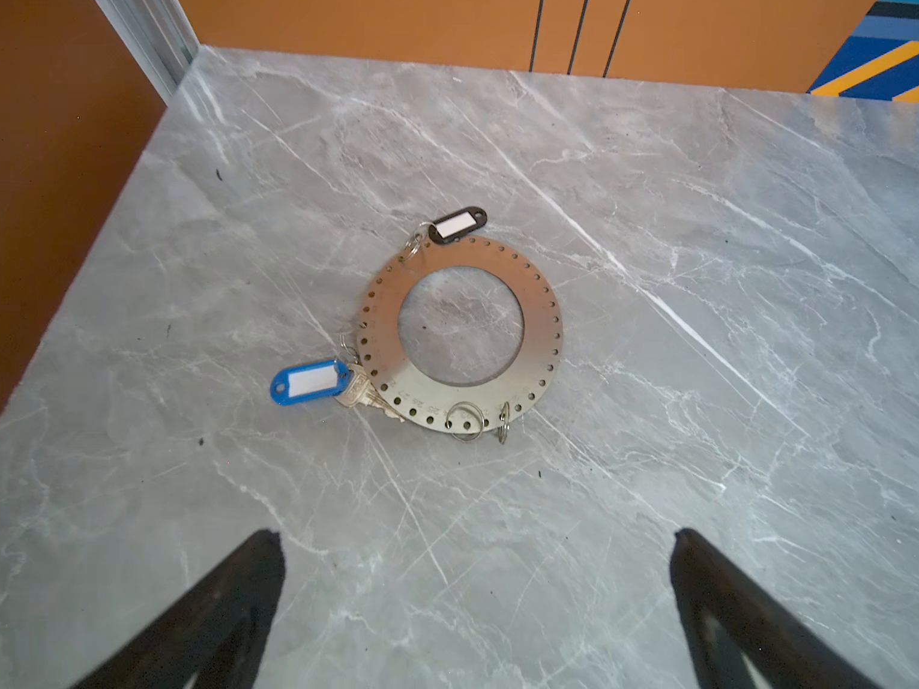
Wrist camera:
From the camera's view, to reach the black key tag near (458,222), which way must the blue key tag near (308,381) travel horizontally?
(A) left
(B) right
B
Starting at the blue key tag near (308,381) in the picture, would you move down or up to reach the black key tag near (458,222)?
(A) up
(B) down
A
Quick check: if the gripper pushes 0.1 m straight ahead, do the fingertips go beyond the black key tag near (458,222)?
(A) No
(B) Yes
A
